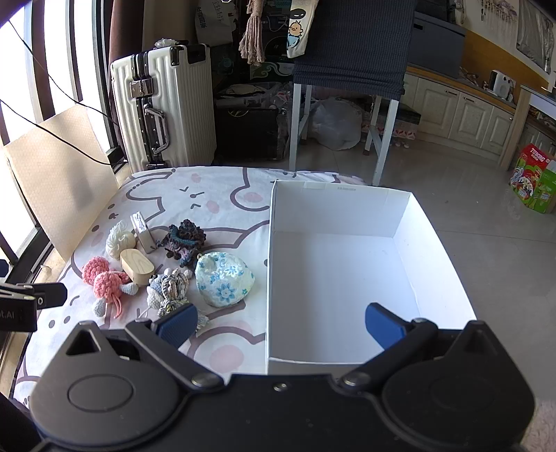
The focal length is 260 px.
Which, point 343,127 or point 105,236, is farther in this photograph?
point 343,127

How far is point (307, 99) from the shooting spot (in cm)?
110.7

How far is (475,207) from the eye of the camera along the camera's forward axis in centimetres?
97.2

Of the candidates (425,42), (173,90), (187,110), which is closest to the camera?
(173,90)

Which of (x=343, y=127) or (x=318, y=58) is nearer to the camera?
(x=318, y=58)

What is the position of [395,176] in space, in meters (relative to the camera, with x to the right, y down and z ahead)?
(0.509, -0.295, 1.085)

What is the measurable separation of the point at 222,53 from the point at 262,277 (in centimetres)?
134.2

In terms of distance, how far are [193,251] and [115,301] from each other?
0.164m

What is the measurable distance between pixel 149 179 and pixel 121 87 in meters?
0.301

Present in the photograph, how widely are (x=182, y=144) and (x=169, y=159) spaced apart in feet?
0.229

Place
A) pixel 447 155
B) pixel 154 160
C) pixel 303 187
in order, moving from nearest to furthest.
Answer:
pixel 303 187 → pixel 154 160 → pixel 447 155

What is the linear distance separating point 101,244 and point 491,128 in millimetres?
2352

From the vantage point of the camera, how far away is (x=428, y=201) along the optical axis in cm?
95.8

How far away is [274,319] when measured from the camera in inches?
14.80

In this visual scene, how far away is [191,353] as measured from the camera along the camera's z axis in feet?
1.066

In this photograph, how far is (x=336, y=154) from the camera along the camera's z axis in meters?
1.205

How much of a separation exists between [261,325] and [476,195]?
1292mm

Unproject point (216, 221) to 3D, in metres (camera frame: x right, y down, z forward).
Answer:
(-0.145, -0.042, 0.535)

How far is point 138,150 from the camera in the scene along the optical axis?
26.65 inches

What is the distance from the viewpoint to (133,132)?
635mm

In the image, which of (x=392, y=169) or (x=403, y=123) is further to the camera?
(x=403, y=123)

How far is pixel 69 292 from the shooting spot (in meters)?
0.373

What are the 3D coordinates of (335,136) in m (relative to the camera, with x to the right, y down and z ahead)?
(0.252, -0.518, 1.197)
